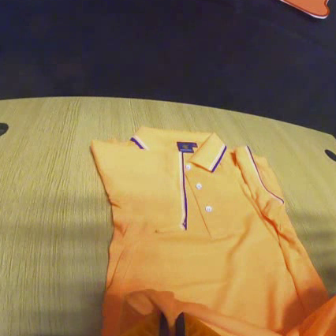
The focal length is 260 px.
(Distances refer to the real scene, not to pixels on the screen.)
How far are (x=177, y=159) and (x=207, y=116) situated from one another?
0.737 feet

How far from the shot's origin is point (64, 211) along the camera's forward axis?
32.0 centimetres

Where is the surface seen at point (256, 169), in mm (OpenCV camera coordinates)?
(165, 0, 451)

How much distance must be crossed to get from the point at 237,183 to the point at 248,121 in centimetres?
28.8

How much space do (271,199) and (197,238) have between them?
16.6cm

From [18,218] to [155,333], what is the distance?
0.900ft

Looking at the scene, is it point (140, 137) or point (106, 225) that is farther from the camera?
point (140, 137)

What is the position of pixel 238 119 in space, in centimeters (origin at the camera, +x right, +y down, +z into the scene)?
(18.1, -14.9, 63.4)

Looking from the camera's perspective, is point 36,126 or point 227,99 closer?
point 36,126

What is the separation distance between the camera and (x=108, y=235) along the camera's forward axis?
0.304 metres

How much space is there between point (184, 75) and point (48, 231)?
432 mm

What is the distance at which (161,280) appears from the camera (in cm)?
26.4

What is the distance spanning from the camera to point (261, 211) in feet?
1.259

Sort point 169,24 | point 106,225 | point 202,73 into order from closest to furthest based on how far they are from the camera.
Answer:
point 106,225 → point 169,24 → point 202,73

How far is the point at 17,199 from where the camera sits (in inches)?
12.56

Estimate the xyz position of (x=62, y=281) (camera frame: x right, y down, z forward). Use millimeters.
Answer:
(-123, 141, 242)

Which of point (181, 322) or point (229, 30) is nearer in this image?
point (181, 322)

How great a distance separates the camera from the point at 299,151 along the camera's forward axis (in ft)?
1.954

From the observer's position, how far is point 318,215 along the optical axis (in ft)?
1.363

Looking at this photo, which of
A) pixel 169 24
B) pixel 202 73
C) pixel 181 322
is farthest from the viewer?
pixel 202 73

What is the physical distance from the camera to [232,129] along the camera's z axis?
586mm

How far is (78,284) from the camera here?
0.799 ft

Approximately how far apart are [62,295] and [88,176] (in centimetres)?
20.7
